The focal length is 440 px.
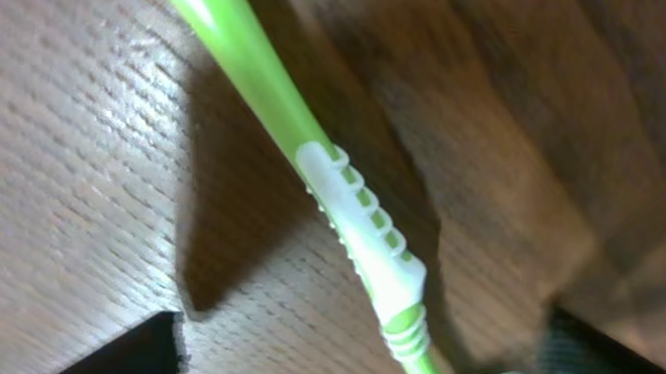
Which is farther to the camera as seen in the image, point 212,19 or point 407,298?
point 407,298

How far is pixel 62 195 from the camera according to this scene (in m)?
0.088

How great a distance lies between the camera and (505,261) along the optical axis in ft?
0.284

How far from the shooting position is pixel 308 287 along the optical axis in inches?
3.74

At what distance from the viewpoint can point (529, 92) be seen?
6.9 centimetres

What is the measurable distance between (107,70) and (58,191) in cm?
3.0

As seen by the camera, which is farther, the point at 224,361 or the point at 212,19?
the point at 224,361

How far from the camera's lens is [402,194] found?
81 millimetres

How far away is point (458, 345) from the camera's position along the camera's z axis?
0.329 ft

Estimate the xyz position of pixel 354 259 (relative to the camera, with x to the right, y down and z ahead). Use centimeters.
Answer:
(0.4, 1.4, 8.6)

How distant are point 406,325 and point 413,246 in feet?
0.058

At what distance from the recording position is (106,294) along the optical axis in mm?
102

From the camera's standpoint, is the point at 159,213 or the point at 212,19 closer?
the point at 212,19

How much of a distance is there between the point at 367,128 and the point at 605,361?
0.054 meters

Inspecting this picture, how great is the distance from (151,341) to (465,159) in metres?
0.068

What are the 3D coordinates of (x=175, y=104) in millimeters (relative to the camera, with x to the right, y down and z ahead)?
(-27, -14, 76)

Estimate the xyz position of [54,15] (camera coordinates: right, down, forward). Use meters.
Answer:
(-0.044, -0.027, 0.069)

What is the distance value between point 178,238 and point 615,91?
0.279 feet

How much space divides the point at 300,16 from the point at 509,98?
3.6 centimetres

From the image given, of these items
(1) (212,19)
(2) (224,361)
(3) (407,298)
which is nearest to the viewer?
(1) (212,19)

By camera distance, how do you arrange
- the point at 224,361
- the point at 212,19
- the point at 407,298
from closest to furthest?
1. the point at 212,19
2. the point at 407,298
3. the point at 224,361

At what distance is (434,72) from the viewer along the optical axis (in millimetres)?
68

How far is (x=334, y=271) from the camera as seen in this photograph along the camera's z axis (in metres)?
0.092
